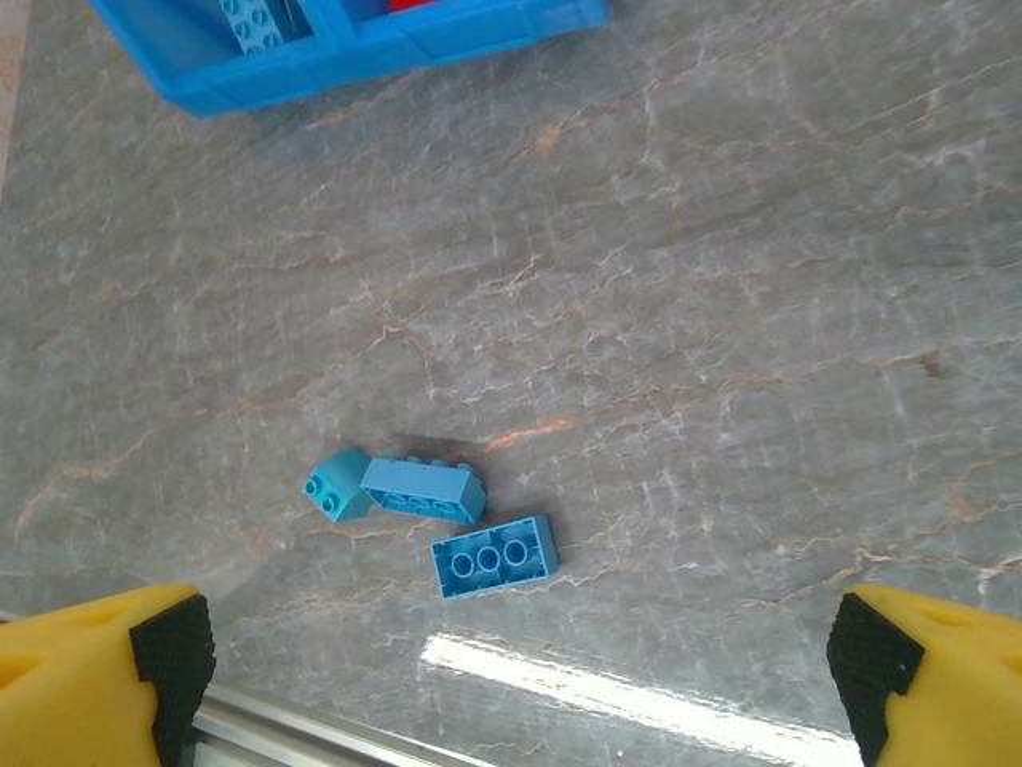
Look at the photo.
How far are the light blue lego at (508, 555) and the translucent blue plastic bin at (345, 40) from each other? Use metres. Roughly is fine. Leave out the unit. 0.30
